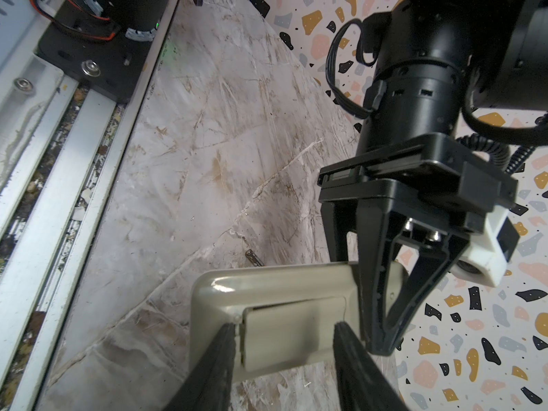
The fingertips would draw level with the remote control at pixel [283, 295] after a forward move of 2 centimetres.
